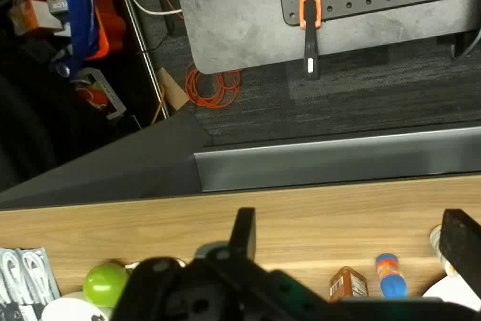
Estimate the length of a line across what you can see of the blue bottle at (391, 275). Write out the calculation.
Actual size ≈ 3.1 cm
Opposite edges: (378, 278), (401, 274)
Size in the image = sqrt((401 - 378)^2 + (278 - 274)^2) = 23 px
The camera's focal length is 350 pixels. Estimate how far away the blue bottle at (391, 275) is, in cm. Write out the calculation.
Depth = focal length * actual size / size in the image = 350 * 3.1 / 23 = 47.2 cm
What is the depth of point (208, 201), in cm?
51.6
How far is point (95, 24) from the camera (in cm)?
120.6
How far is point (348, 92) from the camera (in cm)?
150.3
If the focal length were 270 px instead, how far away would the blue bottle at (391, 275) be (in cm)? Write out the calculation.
Depth = focal length * actual size / size in the image = 270 * 3.1 / 23 = 36.4 cm
